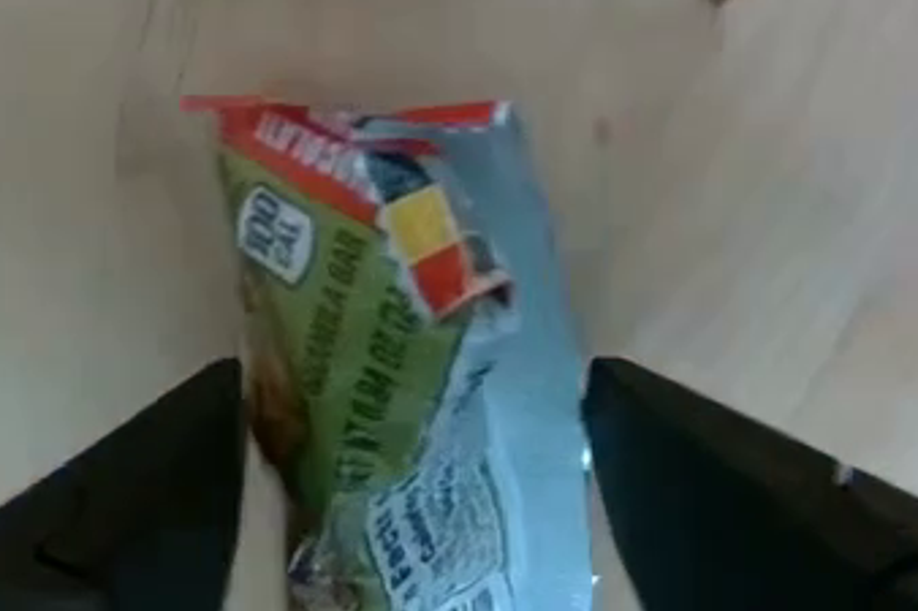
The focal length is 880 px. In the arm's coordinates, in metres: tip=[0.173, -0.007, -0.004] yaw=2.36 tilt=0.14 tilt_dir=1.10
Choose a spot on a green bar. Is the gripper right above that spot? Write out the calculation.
Green bar: pixel (397, 424)
Spot straight below the gripper: (419, 391)
Offset right in the image ≈ -0.005 m
Offset up in the image ≈ 0.011 m (as if seen from straight overhead; perspective puts the point's pixel below the landing spot)
Image right, in the arm's axes = (cos(yaw), sin(yaw)) = (cos(2.36), sin(2.36)) = (-0.710, 0.704)
Image up, in the arm's axes = (-sin(yaw), cos(yaw)) = (-0.704, -0.710)
Move = offset right × image right + offset up × image up = -0.005 × (-0.710, 0.704) + 0.011 × (-0.704, -0.710) = (-0.004, -0.011) m
Goal = tip + move = (0.173, -0.007) + (-0.004, -0.011) = (0.169, -0.018) m
Distance to move = √((-0.004)² + (-0.011)²) = 0.012 m
Lined up (within 0.02 m)? 0.012 < 0.02, so yes
